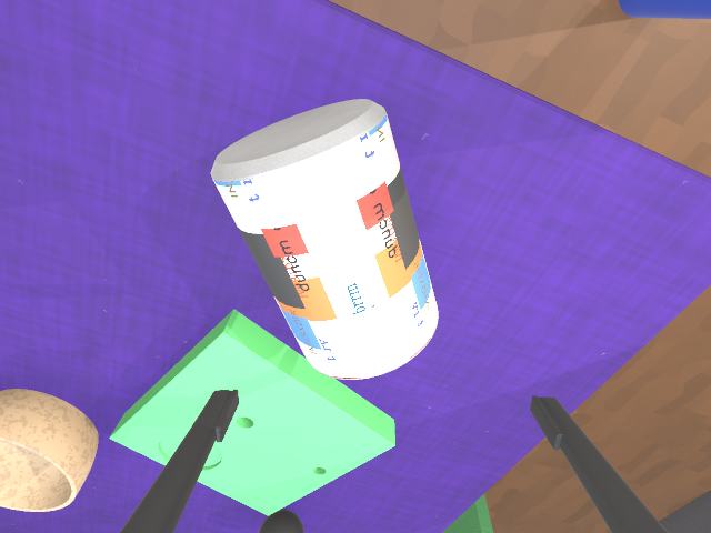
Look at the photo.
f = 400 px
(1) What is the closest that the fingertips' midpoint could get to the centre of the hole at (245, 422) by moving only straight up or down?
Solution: Around 162 millimeters.
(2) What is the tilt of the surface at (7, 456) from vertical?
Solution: Around 16°.
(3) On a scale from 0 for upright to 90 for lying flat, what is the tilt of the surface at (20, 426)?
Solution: Around 3°.
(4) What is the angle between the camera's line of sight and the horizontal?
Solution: Around 58°.
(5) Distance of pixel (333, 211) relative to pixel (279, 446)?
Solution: Around 227 millimeters.
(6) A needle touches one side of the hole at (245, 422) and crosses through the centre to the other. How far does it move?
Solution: Around 12 millimeters.
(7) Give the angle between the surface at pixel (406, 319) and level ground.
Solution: Around 40°.
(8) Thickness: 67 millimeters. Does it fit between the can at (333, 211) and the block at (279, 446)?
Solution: No.
